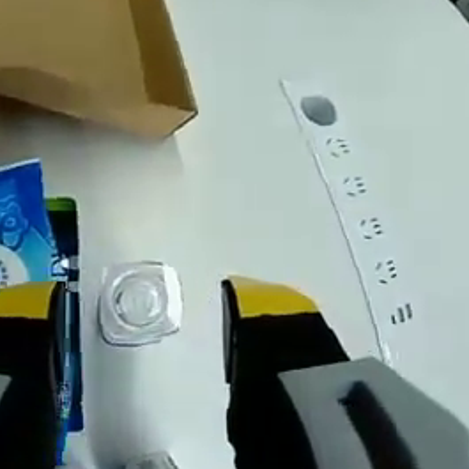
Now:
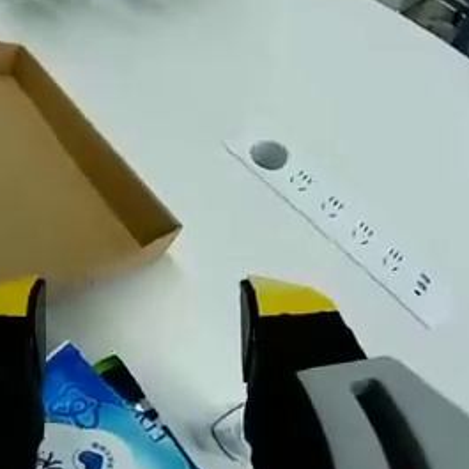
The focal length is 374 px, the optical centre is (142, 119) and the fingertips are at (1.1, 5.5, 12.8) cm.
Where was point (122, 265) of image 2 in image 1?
[126, 118]
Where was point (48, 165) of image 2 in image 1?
[110, 24]
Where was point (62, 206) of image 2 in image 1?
[103, 56]
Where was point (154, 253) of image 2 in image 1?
[160, 126]
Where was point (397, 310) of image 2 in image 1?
[367, 327]
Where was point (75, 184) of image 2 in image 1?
[125, 49]
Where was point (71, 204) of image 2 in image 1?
[112, 60]
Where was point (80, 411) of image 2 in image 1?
[9, 228]
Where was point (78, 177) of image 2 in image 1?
[132, 46]
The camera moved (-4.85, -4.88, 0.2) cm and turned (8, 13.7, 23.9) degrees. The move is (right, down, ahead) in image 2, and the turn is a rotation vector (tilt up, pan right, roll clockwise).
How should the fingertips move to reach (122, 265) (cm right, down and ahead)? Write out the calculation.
In image 1: (126, 118)
Lens distortion: small
Without the rotation = (126, 118) rotated by (-8, -13.7, -23.9) degrees = (48, 196)
Shift in x = 48 - 122 = -74 px
Pixels from centre = 48 - 142 = -94 px
Depth = (focal length * move right - pixels from centre * move ahead) / shift = (374 * (-4.85) - (-94) * 0.2) / (-74) = (-1813.9 - (-18.8)) / (-74) = -1795.1 / (-74) = 24.3 cm
Right of the camera ≈ -1.4 cm
Down from the camera ≈ 10.1 cm
From the fingertips = (right, down, depth) - fingertips = (-1.4, 10.1, 24.3) - (1.1, 5.5, 12.8) = (-2.5, 4.6, 11.5) cm
Between the fingers? no
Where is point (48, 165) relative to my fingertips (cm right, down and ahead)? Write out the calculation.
In image 1: (110, 24)
Lens distortion: small
Without the rotation = (110, 24) rotated by (-8, -13.7, -23.9) degrees = (-7, 113)
Shift in x = -7 - 48 = -55 px
Pixels from centre = -7 - 142 = -149 px
Depth = (focal length * move right - pixels from centre * move ahead) / shift = (374 * (-4.85) - (-149) * 0.2) / (-55) = (-1813.9 - (-29.8)) / (-55) = -1784.1 / (-55) = 32.4 cm
Right of the camera ≈ -8.3 cm
Down from the camera ≈ 4.1 cm
From the fingertips = (right, down, depth) - fingertips = (-8.3, 4.1, 32.4) - (1.1, 5.5, 12.8) = (-9.4, -1.4, 19.6) cm
Between the fingers? no
